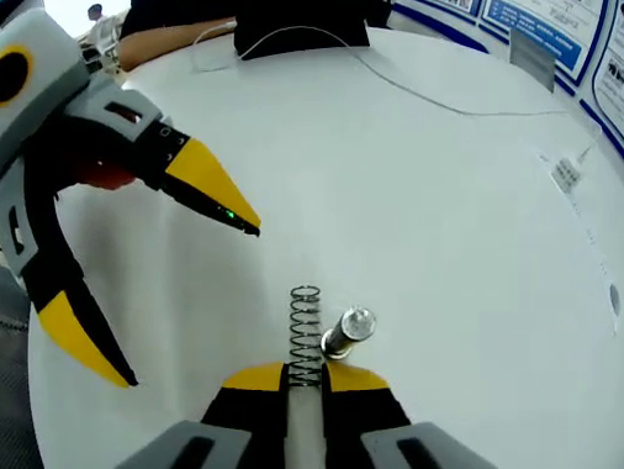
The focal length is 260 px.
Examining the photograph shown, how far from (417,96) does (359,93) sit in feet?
0.25

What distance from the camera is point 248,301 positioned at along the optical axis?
0.451 feet

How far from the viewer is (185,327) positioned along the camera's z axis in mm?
127

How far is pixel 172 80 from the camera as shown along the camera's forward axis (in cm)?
29.1

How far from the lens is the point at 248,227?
106 mm

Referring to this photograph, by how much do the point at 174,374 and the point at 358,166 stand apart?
18.9 centimetres

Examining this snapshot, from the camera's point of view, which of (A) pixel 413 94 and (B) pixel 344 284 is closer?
(B) pixel 344 284

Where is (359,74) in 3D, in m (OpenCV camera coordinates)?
(0.063, -0.208, 0.290)

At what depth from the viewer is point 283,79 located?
27.4 centimetres

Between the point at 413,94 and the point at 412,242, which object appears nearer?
the point at 412,242

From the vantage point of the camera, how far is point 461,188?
0.623 feet

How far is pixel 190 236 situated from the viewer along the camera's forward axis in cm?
15.7

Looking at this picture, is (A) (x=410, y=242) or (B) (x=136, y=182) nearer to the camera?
(A) (x=410, y=242)

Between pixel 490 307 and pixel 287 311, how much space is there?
131 millimetres

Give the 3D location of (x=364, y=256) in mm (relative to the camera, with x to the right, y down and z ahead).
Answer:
(32, 13, 155)

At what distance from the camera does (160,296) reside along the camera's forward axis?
0.442 feet

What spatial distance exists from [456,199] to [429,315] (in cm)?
10.0

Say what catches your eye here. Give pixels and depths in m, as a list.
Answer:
- spring (303, 328): 0.131 m
- pin (349, 331): 0.076 m
